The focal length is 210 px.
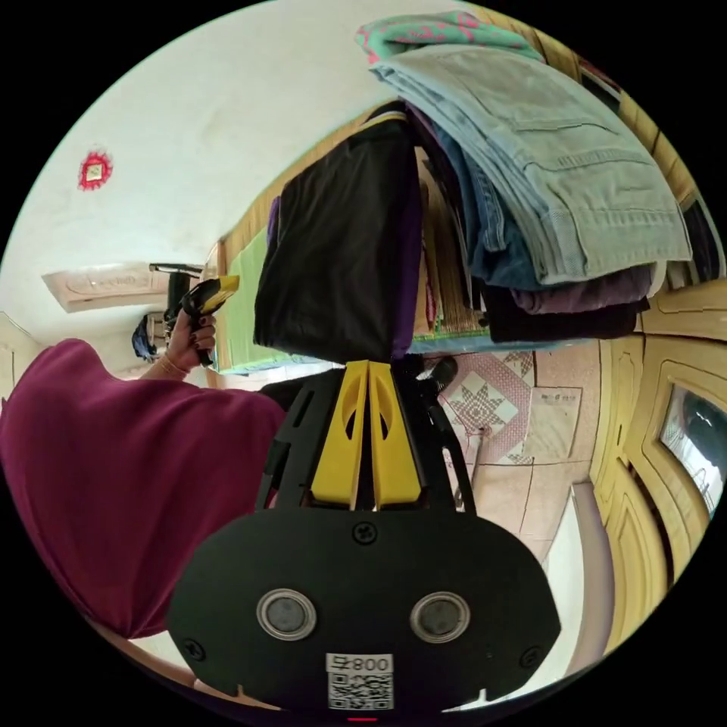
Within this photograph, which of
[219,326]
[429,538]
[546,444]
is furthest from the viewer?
[219,326]

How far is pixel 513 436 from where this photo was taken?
90.0 centimetres

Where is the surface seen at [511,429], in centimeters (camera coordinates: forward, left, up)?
(90.3, -72.9, -30.8)

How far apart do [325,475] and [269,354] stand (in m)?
1.048

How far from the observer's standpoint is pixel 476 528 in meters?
0.043

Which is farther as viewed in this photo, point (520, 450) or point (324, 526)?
point (520, 450)

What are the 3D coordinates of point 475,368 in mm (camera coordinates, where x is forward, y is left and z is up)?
(985, -544, -2)

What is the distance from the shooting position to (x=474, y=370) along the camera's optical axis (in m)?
0.991

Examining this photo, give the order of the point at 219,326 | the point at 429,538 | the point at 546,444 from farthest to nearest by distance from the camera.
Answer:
the point at 219,326 → the point at 546,444 → the point at 429,538

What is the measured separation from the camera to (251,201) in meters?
0.963

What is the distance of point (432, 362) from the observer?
112.1cm

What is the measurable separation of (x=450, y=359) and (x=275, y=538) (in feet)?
3.597

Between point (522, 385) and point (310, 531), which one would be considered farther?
point (522, 385)

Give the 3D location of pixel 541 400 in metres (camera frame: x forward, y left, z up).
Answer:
(0.802, -0.831, -0.153)

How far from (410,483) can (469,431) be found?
1149 millimetres

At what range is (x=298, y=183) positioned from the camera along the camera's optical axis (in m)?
0.336

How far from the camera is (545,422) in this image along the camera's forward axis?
0.794 meters

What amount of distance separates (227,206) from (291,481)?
1.611m

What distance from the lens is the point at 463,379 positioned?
102.7 cm

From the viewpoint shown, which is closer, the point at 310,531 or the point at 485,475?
the point at 310,531

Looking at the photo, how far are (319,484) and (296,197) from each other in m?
0.496

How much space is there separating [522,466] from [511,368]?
0.537 m

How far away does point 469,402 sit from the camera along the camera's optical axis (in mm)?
1023
